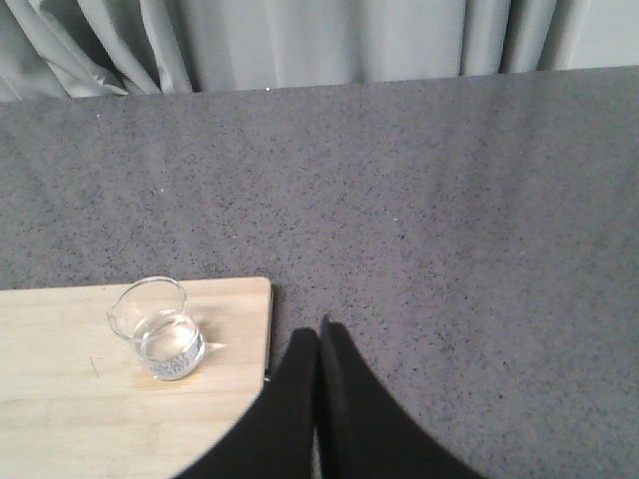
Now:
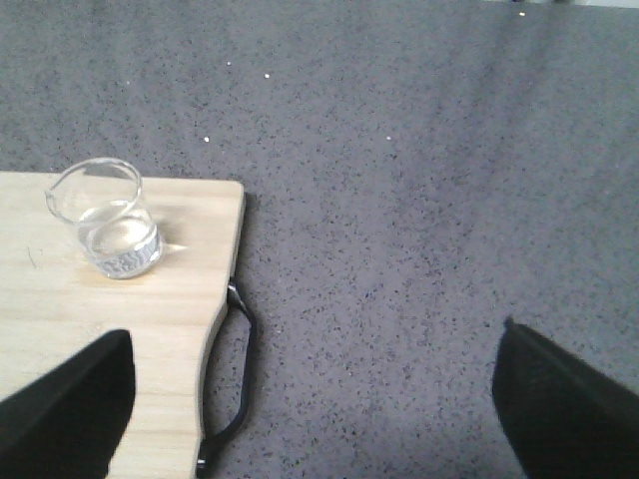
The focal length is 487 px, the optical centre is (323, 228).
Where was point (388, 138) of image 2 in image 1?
[395, 219]
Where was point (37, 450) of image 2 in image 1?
on the gripper
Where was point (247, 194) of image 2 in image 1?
[273, 286]
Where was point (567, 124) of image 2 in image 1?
[559, 190]
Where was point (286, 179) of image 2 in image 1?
[307, 268]
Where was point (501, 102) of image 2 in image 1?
[496, 174]
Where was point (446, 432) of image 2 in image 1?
out of view
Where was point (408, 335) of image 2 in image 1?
[429, 412]
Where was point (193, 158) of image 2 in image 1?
[224, 255]
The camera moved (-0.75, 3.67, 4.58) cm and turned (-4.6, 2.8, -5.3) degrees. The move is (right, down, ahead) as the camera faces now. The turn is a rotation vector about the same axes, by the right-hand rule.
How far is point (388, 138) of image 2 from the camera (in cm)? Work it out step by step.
In image 1: (395, 219)
Lens distortion: small
With the camera's turn undone = (395, 219) rotated by (4.6, -2.8, 5.3) degrees = (373, 186)
Parallax in y = 186 - 138 = 48 px
Pixels from centre = 186 - 228 = -42 px
Depth = (focal length * move down - pixels from centre * move ahead) / parallax = (487 * 3.67 - (-42) * 4.58) / 48 = (1787.29 - (-192.36)) / 48 = 1979.65 / 48 = 41.2 cm
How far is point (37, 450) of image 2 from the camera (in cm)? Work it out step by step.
In image 1: it moves with the camera, so can't triangulate
Depth ≈ 7.7 cm
